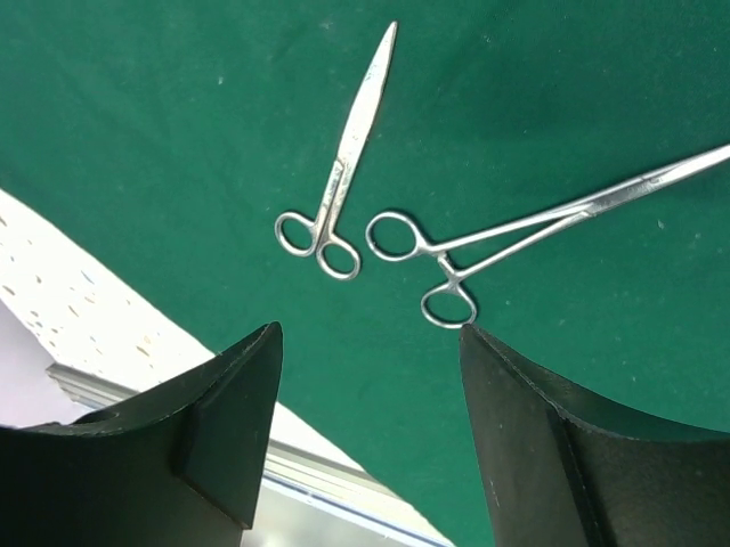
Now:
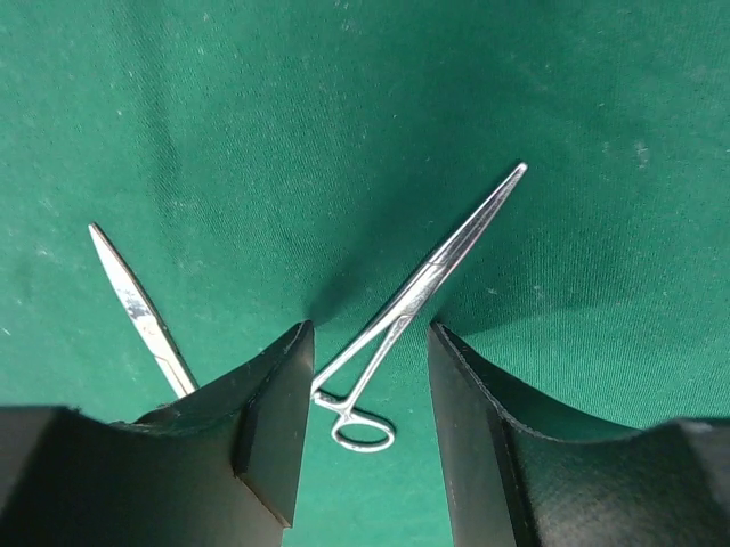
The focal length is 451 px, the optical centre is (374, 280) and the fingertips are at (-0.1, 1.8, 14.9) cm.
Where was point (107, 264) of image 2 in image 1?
[375, 64]
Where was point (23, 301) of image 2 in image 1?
[272, 58]
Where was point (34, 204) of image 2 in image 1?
out of view
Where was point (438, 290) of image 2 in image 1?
[627, 203]
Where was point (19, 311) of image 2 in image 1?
[260, 66]
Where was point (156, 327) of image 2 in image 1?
[364, 134]
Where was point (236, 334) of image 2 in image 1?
[423, 172]
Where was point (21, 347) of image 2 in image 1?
[218, 100]
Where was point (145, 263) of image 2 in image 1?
[408, 76]
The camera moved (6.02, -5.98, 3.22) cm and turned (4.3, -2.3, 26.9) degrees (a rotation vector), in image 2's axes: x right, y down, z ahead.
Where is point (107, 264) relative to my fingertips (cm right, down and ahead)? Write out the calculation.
Match in image 1: (375, 64)
Lens distortion: small
With the camera's turn undone = (375, 64) rotated by (-4.3, 2.3, -26.9) degrees = (305, 122)
Parallax in x = 305 - 107 = 198 px
Pixels from centre = 305 - 374 = -69 px
Depth = (focal length · move right - pixels from centre · move ahead) / parallax = (451 · 6.02 - (-69) · 3.22) / 198 = (2715.02 - (-222.18)) / 198 = 2937.2 / 198 = 14.8 cm
Right of the camera = (x - centre x) · depth / focal length = (107 - 374) · 14.8 / 451 = -8.8 cm
Down from the camera = (y - centre y) · depth / focal length = (264 - 280) · 14.8 / 451 = -0.5 cm
From the fingertips = (right, down, depth) - fingertips = (-8.8, -0.5, 14.8) - (-0.1, 1.8, 14.9) = (-8.7, -2.3, -0.1) cm
Would closing now pinch that exact spot? no
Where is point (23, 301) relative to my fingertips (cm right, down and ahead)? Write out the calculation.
Match in image 1: (272, 58)
Lens distortion: small
With the camera's turn undone = (272, 58) rotated by (-4.3, 2.3, -26.9) degrees = (215, 162)
Parallax in x = 215 - 23 = 192 px
Pixels from centre = 215 - 374 = -159 px
Depth = (focal length · move right - pixels from centre · move ahead) / parallax = (451 · 6.02 - (-159) · 3.22) / 192 = (2715.02 - (-511.98)) / 192 = 3227 / 192 = 16.8 cm
Right of the camera ≈ -13.3 cm
Down from the camera ≈ 0.8 cm
From the fingertips = (right, down, depth) - fingertips = (-13.3, 0.8, 16.8) - (-0.1, 1.8, 14.9) = (-13.2, -1.0, 1.9) cm
Would closing now pinch that exact spot? no
